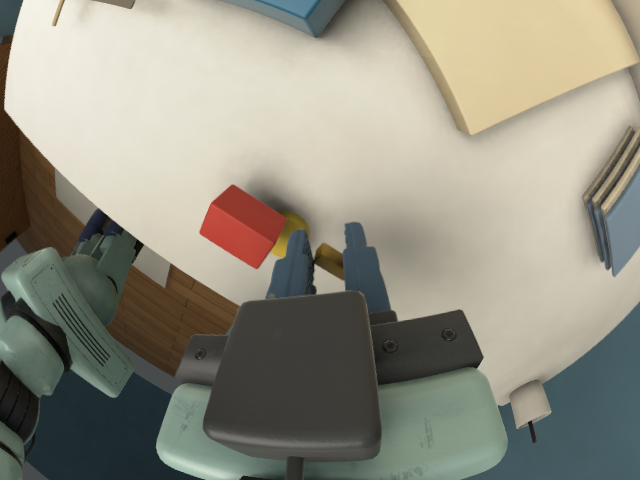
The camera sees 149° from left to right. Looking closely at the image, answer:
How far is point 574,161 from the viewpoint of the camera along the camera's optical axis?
0.139 metres

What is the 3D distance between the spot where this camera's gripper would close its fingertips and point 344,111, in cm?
9.5

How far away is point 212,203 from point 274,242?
1.86 inches

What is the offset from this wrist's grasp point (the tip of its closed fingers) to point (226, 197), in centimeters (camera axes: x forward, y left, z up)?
(-0.2, 6.8, 3.1)

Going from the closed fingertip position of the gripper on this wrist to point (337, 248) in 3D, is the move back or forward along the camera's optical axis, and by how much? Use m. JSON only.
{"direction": "forward", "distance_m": 0.066}

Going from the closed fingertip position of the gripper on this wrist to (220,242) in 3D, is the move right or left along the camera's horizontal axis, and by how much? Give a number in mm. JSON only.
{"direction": "left", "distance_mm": 74}

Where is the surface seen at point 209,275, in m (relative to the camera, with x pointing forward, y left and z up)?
(0.265, 0.128, -0.041)

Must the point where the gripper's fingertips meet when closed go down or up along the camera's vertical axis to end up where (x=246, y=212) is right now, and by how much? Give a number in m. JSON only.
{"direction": "up", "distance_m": 0.021}

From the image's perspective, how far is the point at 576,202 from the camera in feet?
0.523

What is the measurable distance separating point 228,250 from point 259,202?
4.2cm

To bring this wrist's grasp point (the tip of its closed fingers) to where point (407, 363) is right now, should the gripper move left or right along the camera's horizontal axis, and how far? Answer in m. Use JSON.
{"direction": "right", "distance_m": 0.018}

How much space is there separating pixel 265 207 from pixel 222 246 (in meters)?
0.042

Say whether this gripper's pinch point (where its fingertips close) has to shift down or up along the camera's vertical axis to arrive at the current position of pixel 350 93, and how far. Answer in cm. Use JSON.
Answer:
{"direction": "up", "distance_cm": 10.6}

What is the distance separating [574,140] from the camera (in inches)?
5.08

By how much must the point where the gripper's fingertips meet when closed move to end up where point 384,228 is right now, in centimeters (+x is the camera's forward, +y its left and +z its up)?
(5.0, -5.0, 1.3)

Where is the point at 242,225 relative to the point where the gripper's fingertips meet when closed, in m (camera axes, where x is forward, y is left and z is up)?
(-0.008, 0.054, 0.012)

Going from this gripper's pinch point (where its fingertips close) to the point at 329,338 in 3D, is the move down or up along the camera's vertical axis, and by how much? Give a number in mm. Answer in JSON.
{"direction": "down", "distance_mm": 16}

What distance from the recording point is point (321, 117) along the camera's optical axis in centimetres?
16.4

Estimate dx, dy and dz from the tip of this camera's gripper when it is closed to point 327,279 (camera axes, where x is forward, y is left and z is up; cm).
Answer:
(8.8, -0.2, -3.7)

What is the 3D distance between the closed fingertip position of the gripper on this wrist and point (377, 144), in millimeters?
83
